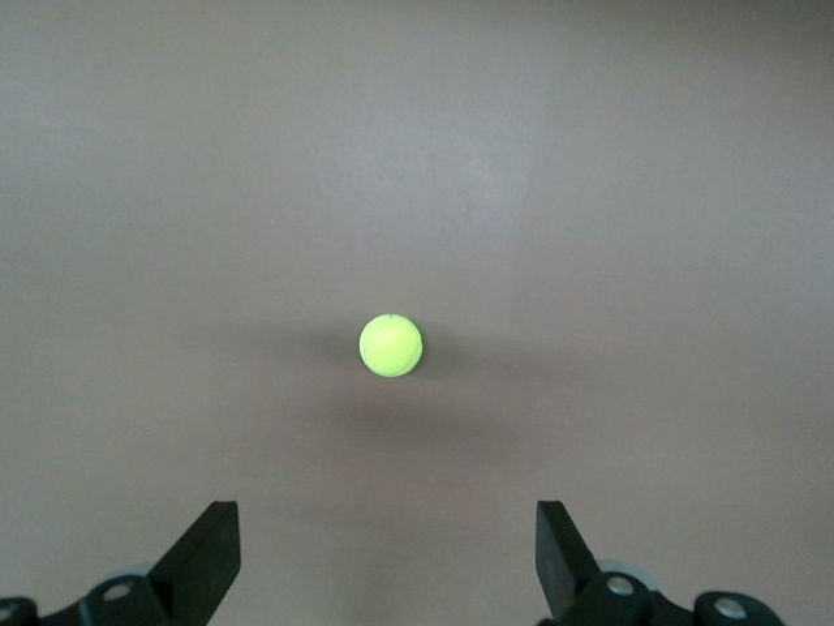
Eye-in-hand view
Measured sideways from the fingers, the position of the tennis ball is 2.3 centimetres to the left.
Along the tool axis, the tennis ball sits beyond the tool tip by 35.3 centimetres.
